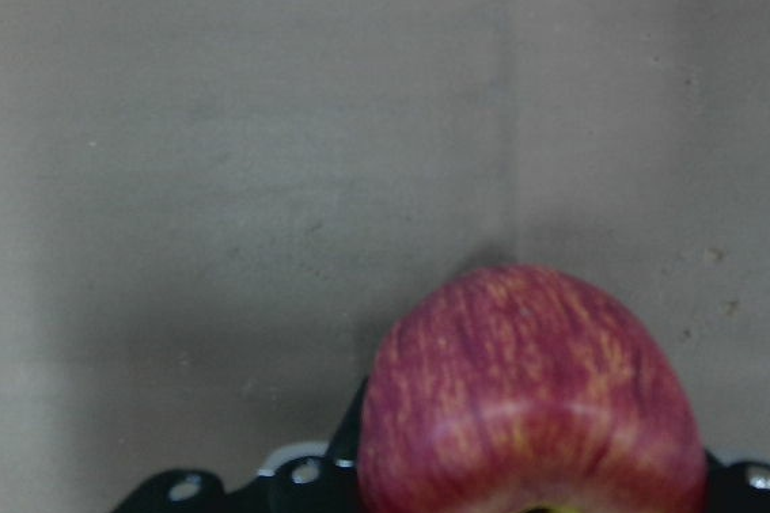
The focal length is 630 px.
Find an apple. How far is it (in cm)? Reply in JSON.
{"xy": [528, 407], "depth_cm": 9.9}
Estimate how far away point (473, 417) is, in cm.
10.0
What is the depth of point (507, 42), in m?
0.15
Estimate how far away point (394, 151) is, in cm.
15.1
